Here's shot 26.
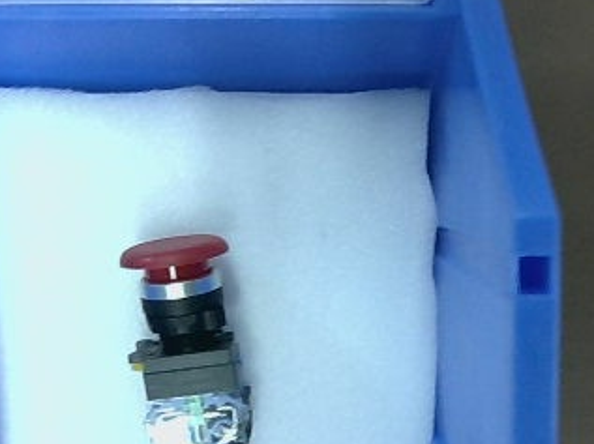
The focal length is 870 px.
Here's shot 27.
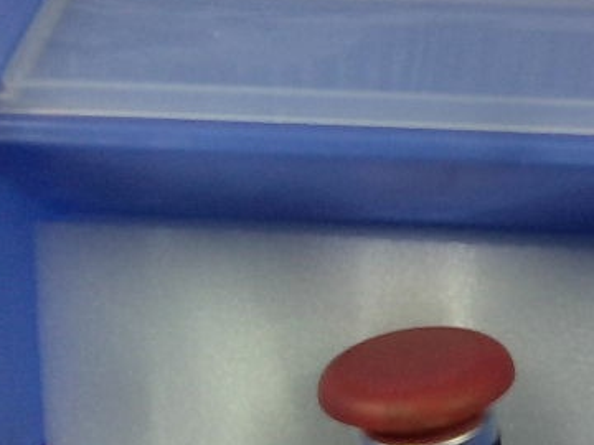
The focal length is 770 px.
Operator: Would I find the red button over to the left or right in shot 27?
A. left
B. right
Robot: B.
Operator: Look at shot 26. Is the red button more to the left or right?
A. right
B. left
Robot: B.
